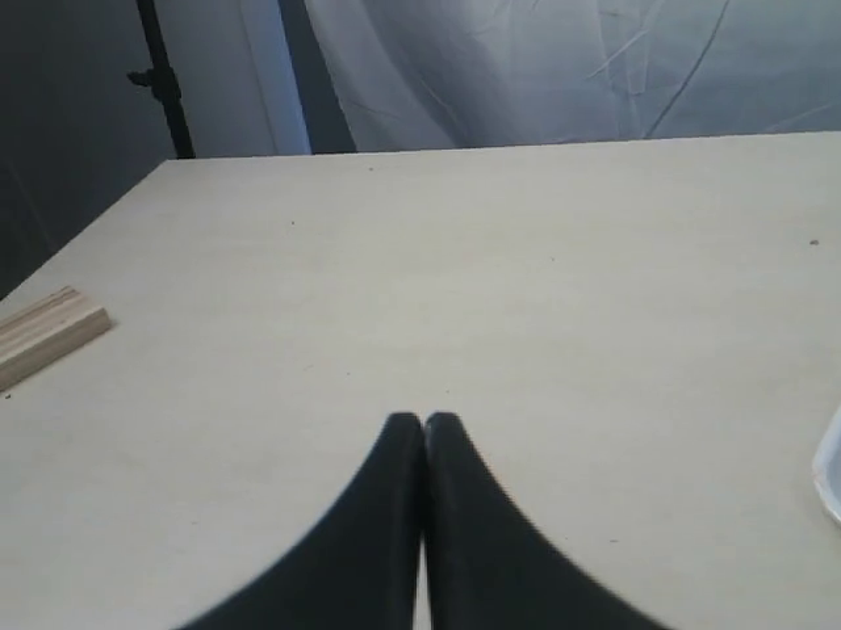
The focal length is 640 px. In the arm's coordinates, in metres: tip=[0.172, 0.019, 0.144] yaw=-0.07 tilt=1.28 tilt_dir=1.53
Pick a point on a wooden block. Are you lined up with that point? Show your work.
Wooden block: pixel (46, 332)
Spot straight below the gripper: below the picture
Offset right in the picture: about -0.264 m
Offset up in the picture: about 0.249 m
Picture right, in the arm's axes = (cos(yaw), sin(yaw)) = (cos(-0.07), sin(-0.07)) = (0.998, -0.070)
Picture up, in the arm's axes = (-sin(yaw), cos(yaw)) = (0.070, 0.998)
Move = offset right * picture right + offset up * picture up = -0.264 * (0.998, -0.070) + 0.249 * (0.070, 0.998) = (-0.246, 0.267) m
New position = tip + move = (0.172, 0.019) + (-0.246, 0.267) = (-0.074, 0.286) m
Length of the move = sqrt((-0.246)^2 + 0.267^2) = 0.363 m
Lined up (within 0.02 m)? 0.363 >= 0.02, so no
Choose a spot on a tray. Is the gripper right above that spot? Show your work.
Tray: pixel (831, 462)
Spot straight below the gripper: below the picture
Offset right in the picture: about 0.170 m
Offset up in the picture: about 0.110 m
Picture right, in the arm's axes = (cos(yaw), sin(yaw)) = (cos(-0.07), sin(-0.07)) = (0.998, -0.070)
Picture up, in the arm's axes = (-sin(yaw), cos(yaw)) = (0.070, 0.998)
Move = offset right * picture right + offset up * picture up = 0.170 * (0.998, -0.070) + 0.110 * (0.070, 0.998) = (0.177, 0.098) m
New position = tip + move = (0.172, 0.019) + (0.177, 0.098) = (0.349, 0.117) m
Length of the move = sqrt(0.177^2 + 0.098^2) = 0.202 m
Lined up (within 0.02 m)? 0.202 >= 0.02, so no
